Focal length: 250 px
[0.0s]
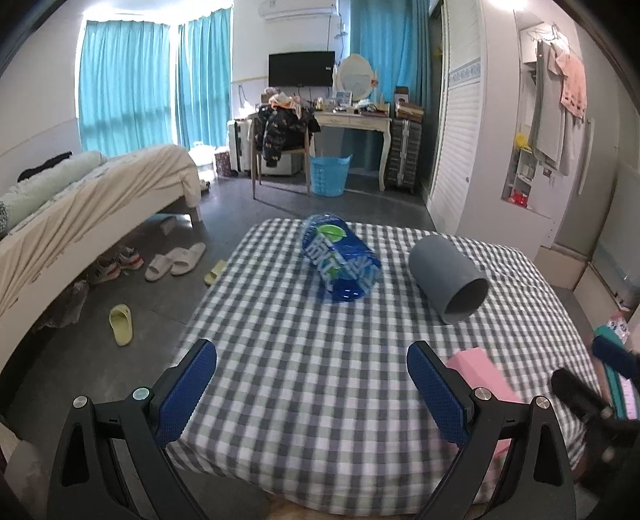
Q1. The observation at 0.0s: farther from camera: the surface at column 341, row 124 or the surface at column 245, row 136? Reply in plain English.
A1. The surface at column 245, row 136 lies farther out.

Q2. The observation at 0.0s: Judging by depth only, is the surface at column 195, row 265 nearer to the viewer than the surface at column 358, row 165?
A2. Yes

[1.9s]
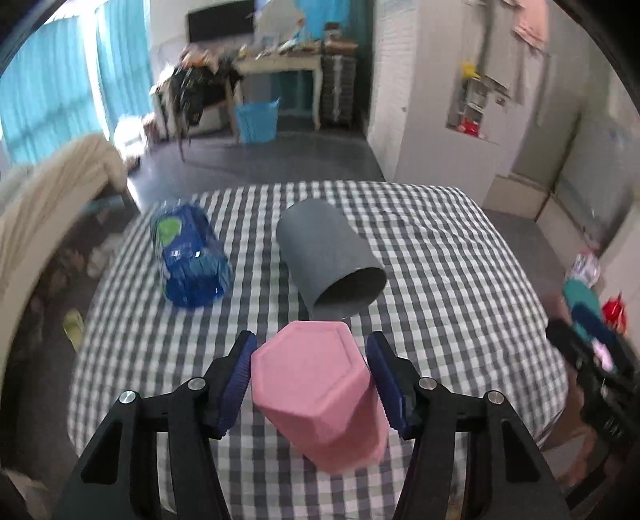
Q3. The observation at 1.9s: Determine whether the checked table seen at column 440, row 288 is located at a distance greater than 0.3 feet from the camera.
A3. Yes

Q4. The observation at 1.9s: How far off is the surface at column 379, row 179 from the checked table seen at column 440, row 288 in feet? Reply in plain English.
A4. My estimate is 4.4 feet.

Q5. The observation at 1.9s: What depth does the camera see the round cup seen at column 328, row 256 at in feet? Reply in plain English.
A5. Maybe 0.6 feet.

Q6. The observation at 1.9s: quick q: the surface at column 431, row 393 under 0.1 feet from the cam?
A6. No

